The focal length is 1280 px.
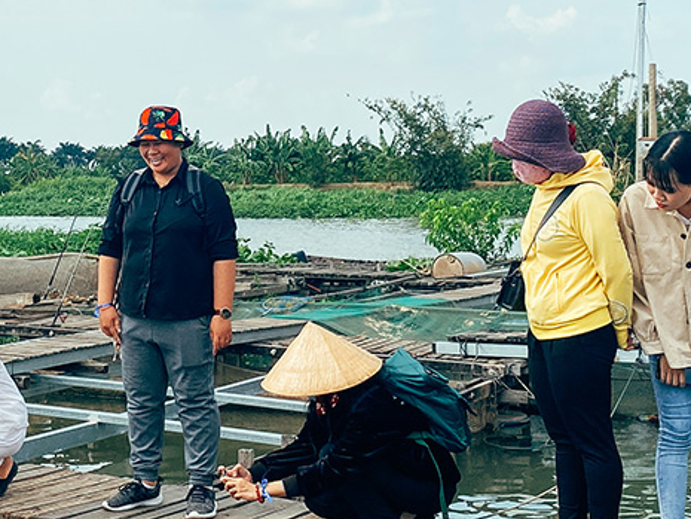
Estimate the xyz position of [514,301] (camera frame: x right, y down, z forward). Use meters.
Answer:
(0.59, 0.14, 4.78)

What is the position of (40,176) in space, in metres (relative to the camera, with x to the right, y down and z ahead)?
(-13.59, -3.69, 56.03)

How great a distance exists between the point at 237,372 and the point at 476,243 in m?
9.83

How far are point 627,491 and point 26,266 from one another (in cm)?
1087

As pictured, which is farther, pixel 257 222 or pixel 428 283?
pixel 257 222

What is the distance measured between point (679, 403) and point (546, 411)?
0.44 meters

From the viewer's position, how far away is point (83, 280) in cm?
1813

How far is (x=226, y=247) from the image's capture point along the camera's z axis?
17.9 feet

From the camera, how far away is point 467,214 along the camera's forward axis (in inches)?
893

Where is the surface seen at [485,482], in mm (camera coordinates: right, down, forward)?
(1040, 1711, 10336)

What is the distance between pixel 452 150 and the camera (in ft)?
144

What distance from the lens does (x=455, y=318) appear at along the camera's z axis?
1363 cm

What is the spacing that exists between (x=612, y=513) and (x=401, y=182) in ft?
132

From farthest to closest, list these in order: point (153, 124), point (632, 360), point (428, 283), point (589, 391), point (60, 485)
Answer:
point (428, 283), point (632, 360), point (60, 485), point (153, 124), point (589, 391)

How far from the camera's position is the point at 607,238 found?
4.47 m

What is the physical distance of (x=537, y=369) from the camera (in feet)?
15.2

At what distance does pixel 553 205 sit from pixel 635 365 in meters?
7.06

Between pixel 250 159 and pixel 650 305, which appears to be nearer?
pixel 650 305

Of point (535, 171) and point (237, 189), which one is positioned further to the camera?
point (237, 189)

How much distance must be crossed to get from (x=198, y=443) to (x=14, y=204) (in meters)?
44.7

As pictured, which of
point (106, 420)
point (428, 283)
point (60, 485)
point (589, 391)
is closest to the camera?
point (589, 391)

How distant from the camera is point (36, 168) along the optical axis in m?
57.2

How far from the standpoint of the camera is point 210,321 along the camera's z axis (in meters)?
5.48
